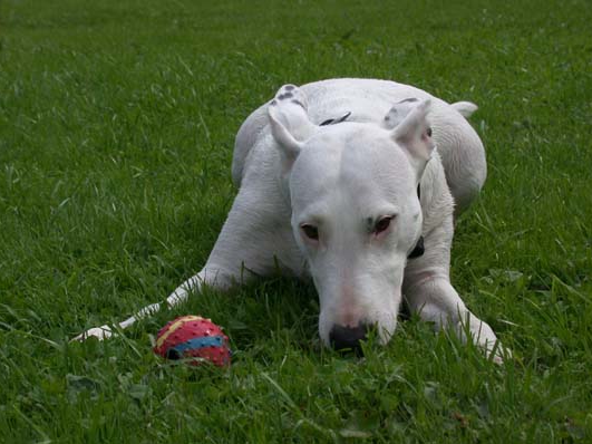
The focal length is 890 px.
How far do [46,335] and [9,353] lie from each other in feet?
0.94

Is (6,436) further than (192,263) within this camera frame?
No

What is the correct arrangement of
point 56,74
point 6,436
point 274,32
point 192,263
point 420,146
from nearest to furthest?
point 6,436, point 420,146, point 192,263, point 56,74, point 274,32

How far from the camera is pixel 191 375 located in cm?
301

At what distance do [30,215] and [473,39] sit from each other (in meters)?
6.84

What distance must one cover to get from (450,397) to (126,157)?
3.93 metres

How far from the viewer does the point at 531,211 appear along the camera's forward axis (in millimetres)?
4614

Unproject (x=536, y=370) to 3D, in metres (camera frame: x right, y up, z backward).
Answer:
(0.81, -0.50, -2.97)

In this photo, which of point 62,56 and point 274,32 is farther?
point 274,32

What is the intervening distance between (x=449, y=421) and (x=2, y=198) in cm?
349

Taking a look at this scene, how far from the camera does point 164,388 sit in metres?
2.92

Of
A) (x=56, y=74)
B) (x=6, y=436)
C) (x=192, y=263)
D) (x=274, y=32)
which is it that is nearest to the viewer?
(x=6, y=436)

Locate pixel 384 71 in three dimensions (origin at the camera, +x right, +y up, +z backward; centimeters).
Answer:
(80, 137, -809)

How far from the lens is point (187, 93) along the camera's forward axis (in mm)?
7417

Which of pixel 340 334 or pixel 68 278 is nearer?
pixel 340 334

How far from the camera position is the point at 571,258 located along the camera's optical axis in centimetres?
396

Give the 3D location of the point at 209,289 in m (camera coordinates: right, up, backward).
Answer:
(-0.37, -0.28, -3.72)

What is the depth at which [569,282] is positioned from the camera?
379 cm

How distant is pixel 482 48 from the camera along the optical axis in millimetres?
9712

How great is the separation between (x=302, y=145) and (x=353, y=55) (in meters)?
5.91

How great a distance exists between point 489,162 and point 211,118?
2.25m

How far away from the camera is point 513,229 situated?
14.8ft

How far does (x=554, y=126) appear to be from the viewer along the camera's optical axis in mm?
6470
